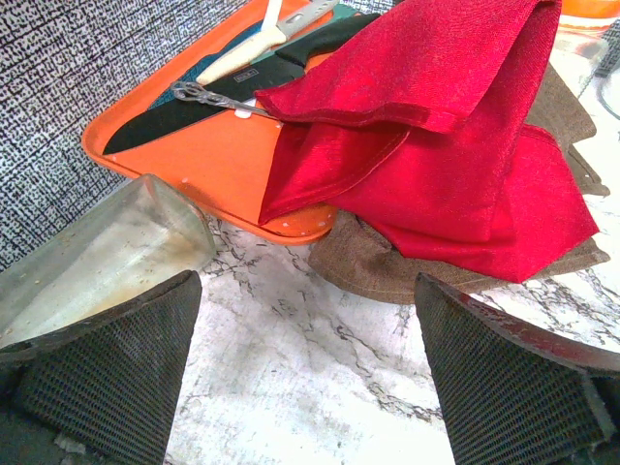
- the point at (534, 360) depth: 67 mm
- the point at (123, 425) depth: 92 mm
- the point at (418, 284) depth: 146 mm
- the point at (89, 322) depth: 95 mm
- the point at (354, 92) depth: 212 mm
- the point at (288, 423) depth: 193 mm
